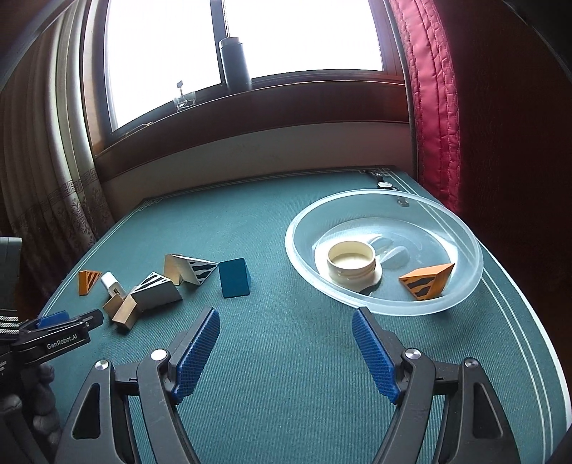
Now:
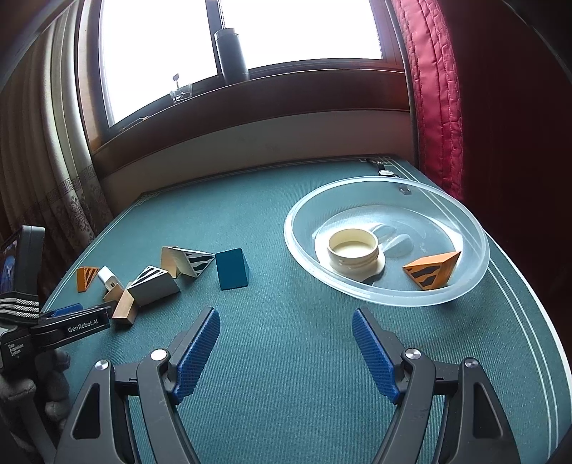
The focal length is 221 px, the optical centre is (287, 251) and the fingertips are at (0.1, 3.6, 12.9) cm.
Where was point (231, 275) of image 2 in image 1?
[233, 284]
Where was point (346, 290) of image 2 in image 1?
[344, 300]
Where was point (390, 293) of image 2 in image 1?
[386, 303]
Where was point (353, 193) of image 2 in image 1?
[352, 205]
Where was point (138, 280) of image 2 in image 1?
[141, 286]
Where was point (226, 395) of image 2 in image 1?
[228, 398]
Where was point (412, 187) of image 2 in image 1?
[410, 200]
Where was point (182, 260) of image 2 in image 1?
[185, 268]
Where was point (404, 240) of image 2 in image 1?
[401, 252]
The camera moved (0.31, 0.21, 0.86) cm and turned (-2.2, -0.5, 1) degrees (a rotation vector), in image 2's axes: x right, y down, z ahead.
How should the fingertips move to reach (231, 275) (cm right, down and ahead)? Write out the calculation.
Same point in image 1: (233, 284)
Lens distortion: small
With the camera's turn undone = (233, 284) rotated by (2.2, 0.5, -1) degrees = (236, 276)
Parallax in x = 236 - 231 = 5 px, too small to triangulate
Depth ≈ 21.4 cm
Right of the camera ≈ -5.6 cm
Down from the camera ≈ 2.5 cm
Offset = (right, down, depth) - fingertips = (-5.6, 2.5, 21.4) - (0.1, 3.6, 12.9) = (-5.7, -1.1, 8.5) cm
Between the fingers? no
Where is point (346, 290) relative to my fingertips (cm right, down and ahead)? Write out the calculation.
Same point in image 1: (344, 300)
Lens distortion: small
With the camera's turn undone = (344, 300) rotated by (2.2, 0.5, -1) degrees = (346, 290)
Parallax in x = 346 - 346 = 0 px, too small to triangulate
Depth ≈ 14.7 cm
Right of the camera ≈ 4.1 cm
Down from the camera ≈ 2.7 cm
Offset = (right, down, depth) - fingertips = (4.1, 2.7, 14.7) - (0.1, 3.6, 12.9) = (4.0, -0.9, 1.8) cm
Between the fingers? no
